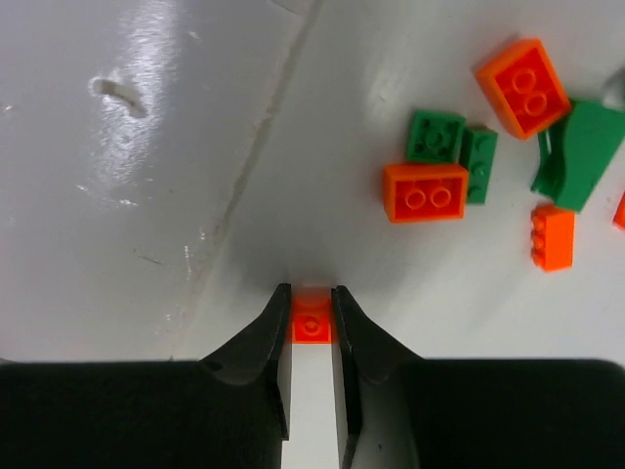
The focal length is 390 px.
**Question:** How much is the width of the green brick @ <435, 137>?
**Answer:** 1.7 cm.

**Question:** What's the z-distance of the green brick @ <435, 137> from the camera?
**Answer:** 12.3 cm.

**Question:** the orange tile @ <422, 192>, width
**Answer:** 1.8 cm.

